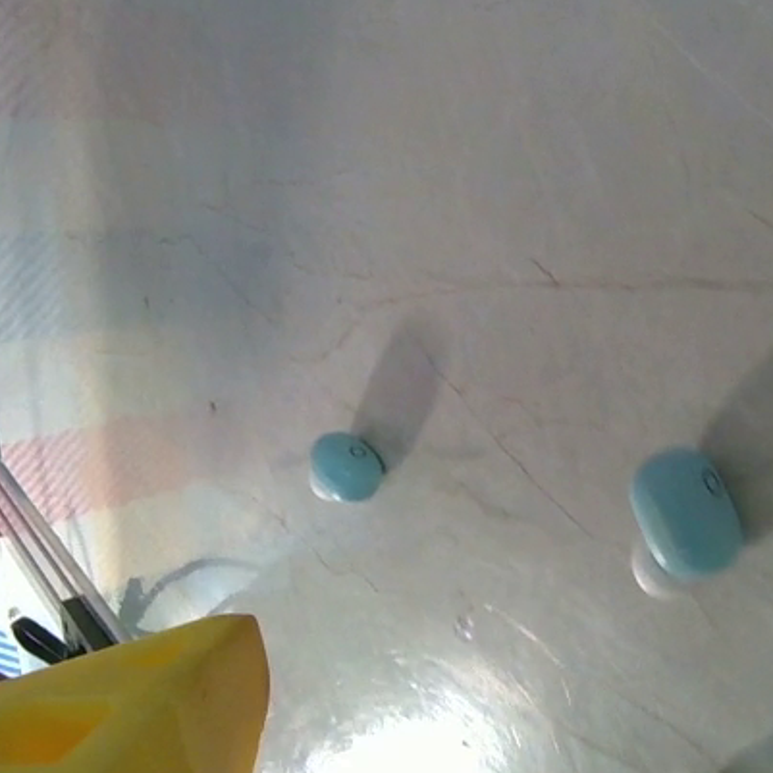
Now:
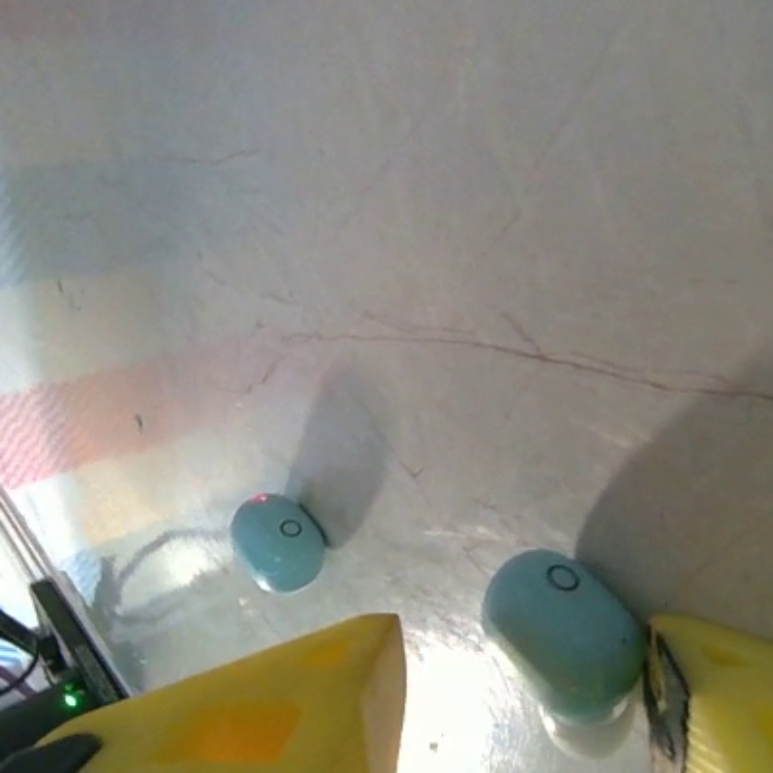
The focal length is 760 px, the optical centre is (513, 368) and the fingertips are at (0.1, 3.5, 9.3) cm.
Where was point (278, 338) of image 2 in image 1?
[355, 308]
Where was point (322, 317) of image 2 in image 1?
[395, 285]
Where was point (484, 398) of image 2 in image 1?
[516, 321]
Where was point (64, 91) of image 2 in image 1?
[184, 142]
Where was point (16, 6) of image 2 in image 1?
[151, 88]
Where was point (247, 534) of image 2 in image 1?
[324, 456]
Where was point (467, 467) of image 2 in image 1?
[503, 377]
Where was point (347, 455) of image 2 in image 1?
[406, 391]
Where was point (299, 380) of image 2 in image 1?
[371, 339]
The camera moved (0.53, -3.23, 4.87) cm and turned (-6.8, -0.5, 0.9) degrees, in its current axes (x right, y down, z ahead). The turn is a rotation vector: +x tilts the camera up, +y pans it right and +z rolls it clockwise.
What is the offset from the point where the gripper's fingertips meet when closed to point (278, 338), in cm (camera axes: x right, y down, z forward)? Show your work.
Same point in image 1: (355, 308)
Lens distortion: small
Corrected for the turn = (355, 308) rotated by (6.8, 0.5, -0.9) degrees = (358, 219)
Shift in y = 219 − 338 = -119 px
Pixels from centre = 219 − 368 = -149 px
Depth = (focal length × move down − pixels from centre × move ahead) / shift = (760 × (-3.23) − (-149) × 4.87) / (-119) = (-2454.8 − (-725.63)) / (-119) = -1729.17 / (-119) = 14.5 cm
Right of the camera = (x − centre x) × depth / focal length = (278 − 513) × 14.5 / 760 = -4.5 cm
Down from the camera = (y − centre y) × depth / focal length = (338 − 368) × 14.5 / 760 = -0.6 cm
From the fingertips = (right, down, depth) − fingertips = (-4.5, -0.6, 14.5) − (0.1, 3.5, 9.3) = (-4.6, -4.1, 5.2) cm
Is that point where the fingertips would close? no
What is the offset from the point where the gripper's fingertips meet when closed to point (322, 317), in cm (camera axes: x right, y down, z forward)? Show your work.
Same point in image 1: (395, 285)
Lens distortion: small
Corrected for the turn = (395, 285) rotated by (6.8, 0.5, -0.9) degrees = (397, 194)
Shift in y = 194 − 317 = -123 px
Pixels from centre = 194 − 368 = -174 px
Depth = (focal length × move down − pixels from centre × move ahead) / shift = (760 × (-3.23) − (-174) × 4.87) / (-123) = (-2454.8 − (-847.38)) / (-123) = -1607.42 / (-123) = 13.1 cm
Right of the camera = (x − centre x) × depth / focal length = (322 − 513) × 13.1 / 760 = -3.3 cm
Down from the camera = (y − centre y) × depth / focal length = (317 − 368) × 13.1 / 760 = -0.9 cm
From the fingertips = (right, down, depth) − fingertips = (-3.3, -0.9, 13.1) − (0.1, 3.5, 9.3) = (-3.4, -4.4, 3.8) cm
Is that point where the fingertips would close? no
